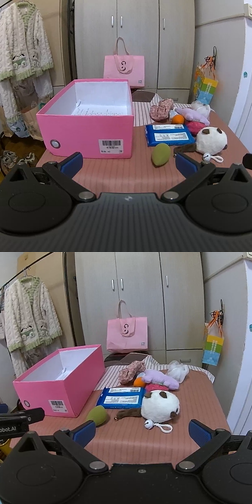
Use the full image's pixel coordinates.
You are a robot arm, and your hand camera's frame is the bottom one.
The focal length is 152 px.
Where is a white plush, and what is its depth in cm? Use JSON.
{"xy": [159, 406], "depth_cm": 29.8}
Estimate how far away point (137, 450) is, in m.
0.272
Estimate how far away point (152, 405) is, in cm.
30.6
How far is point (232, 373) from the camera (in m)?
0.727
